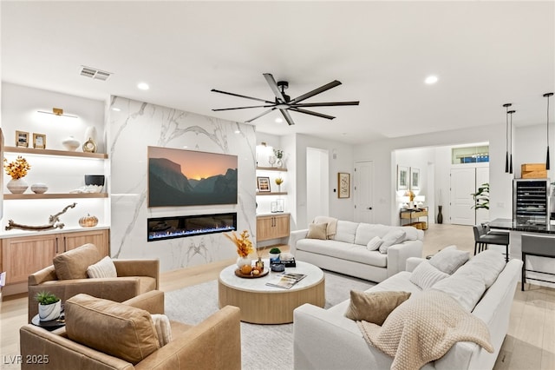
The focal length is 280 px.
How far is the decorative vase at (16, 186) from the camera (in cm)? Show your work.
Opposite edges: (6, 186), (28, 186)
Physical size ≈ 29.9 cm
Size in the image = 28 − 6 = 22 px
Distance = focal length × physical size / size in the image = 280 × 29.9 / 22 = 380.5 cm
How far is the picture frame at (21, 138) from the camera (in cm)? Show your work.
Opposite edges: (22, 131), (22, 147)
Physical size ≈ 22.7 cm
Size in the image = 147 − 131 = 16 px
Distance = focal length × physical size / size in the image = 280 × 22.7 / 16 = 397.2 cm
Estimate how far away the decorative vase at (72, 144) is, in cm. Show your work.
Opposite edges: (62, 143), (80, 143)
Physical size ≈ 27.3 cm
Size in the image = 80 − 62 = 18 px
Distance = focal length × physical size / size in the image = 280 × 27.3 / 18 = 424.7 cm
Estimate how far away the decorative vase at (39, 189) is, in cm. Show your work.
Opposite edges: (30, 188), (48, 188)
Physical size ≈ 25.4 cm
Size in the image = 48 − 30 = 18 px
Distance = focal length × physical size / size in the image = 280 × 25.4 / 18 = 395.1 cm
